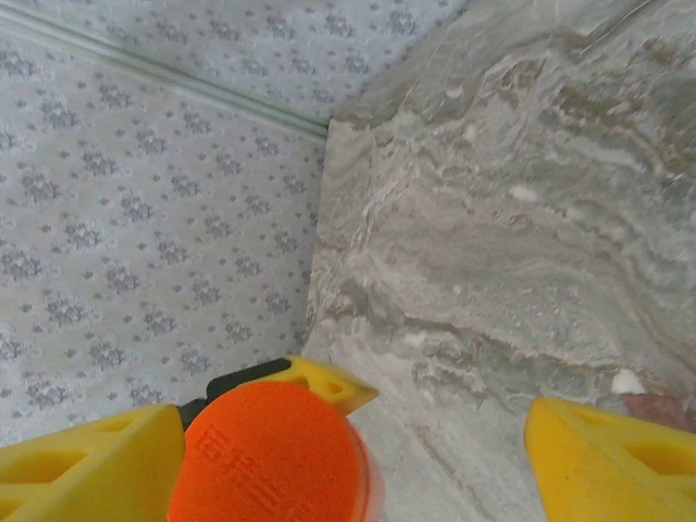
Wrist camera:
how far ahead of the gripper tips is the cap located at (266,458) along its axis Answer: 0.5 centimeters from the fingertips.
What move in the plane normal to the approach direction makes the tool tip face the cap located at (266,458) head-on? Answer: Shift 2.2 centimeters left and 1.8 centimeters down.
